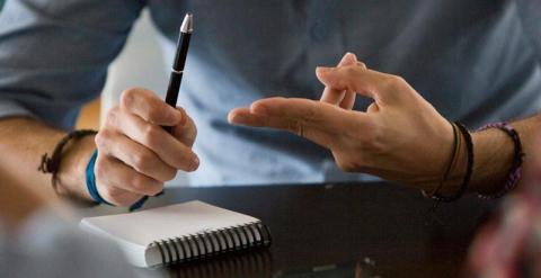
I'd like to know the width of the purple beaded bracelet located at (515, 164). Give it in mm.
Roughly 55 mm
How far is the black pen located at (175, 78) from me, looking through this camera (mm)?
Roughly 783 mm
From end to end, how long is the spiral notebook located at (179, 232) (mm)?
Roughly 128 mm
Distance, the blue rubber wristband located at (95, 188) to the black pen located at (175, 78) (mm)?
Roughly 143 mm
